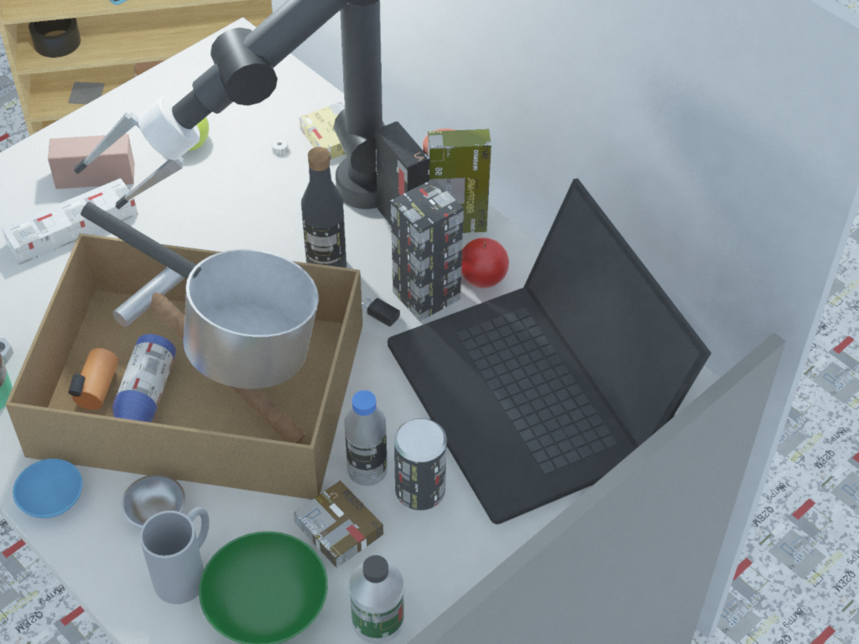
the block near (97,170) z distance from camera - 2.24 m
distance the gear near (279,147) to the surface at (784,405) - 0.87 m
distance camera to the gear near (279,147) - 2.31 m
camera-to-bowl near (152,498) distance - 1.91 m
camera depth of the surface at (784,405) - 2.09 m
